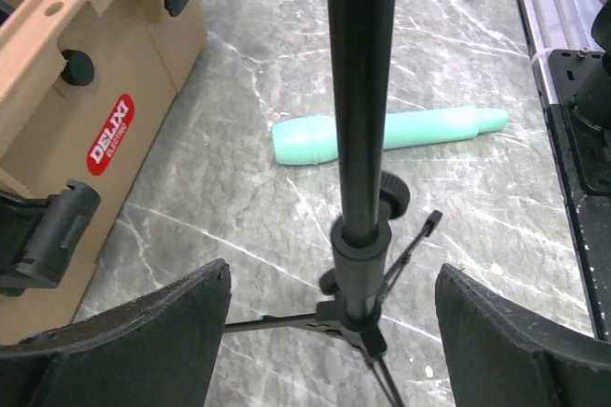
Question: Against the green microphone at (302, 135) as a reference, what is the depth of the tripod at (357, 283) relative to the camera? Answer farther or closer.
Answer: Closer

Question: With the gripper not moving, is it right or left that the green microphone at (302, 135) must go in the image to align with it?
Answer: Right

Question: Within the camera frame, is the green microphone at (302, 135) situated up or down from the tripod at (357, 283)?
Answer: Up

